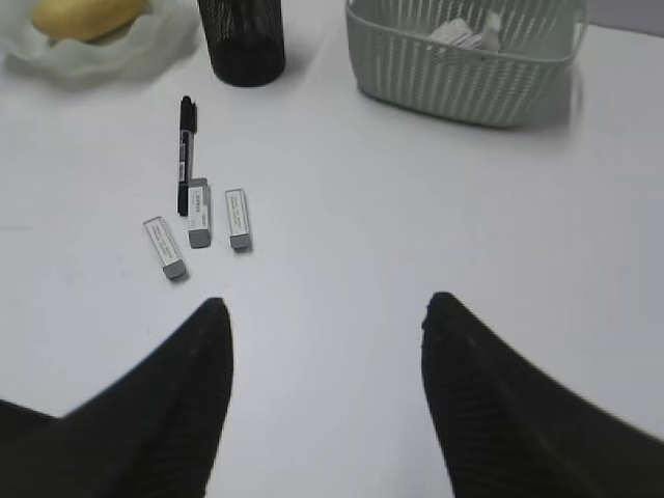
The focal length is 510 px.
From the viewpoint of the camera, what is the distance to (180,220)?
0.413m

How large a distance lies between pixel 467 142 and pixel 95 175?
1.077 feet

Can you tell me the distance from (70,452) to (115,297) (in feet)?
1.103

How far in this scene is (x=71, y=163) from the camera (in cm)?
44.0

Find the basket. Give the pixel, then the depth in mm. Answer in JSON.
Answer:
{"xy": [461, 73], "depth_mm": 432}

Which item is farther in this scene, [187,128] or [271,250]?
[187,128]

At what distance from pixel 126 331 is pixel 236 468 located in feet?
0.402

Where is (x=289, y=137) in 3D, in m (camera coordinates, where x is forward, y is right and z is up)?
(0.466, -0.041, 0.085)

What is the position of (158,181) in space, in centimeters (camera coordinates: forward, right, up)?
(43.3, -14.9, 4.1)

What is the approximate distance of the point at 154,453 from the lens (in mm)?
72

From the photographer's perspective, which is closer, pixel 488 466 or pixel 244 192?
pixel 488 466

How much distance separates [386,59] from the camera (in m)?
0.447

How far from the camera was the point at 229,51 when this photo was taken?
47.5 cm

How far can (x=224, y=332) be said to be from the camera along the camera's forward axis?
113mm

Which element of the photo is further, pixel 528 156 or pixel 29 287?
pixel 528 156

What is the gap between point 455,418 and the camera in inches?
3.83

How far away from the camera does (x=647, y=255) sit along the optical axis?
408mm

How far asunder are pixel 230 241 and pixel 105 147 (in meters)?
0.159

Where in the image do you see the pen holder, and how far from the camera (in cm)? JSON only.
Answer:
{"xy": [244, 43], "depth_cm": 46.9}
